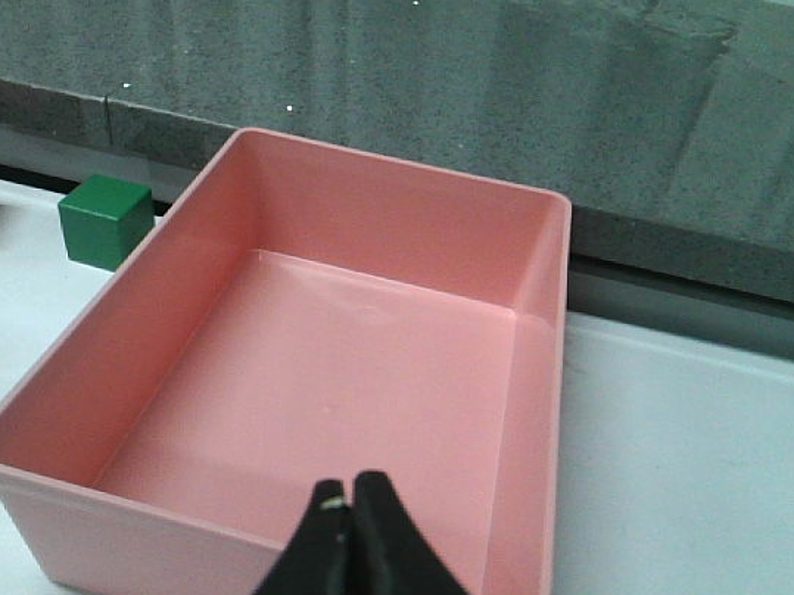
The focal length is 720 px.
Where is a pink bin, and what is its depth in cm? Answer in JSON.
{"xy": [338, 312], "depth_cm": 53.6}
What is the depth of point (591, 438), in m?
0.476
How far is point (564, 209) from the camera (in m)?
0.491
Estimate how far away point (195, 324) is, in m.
0.499
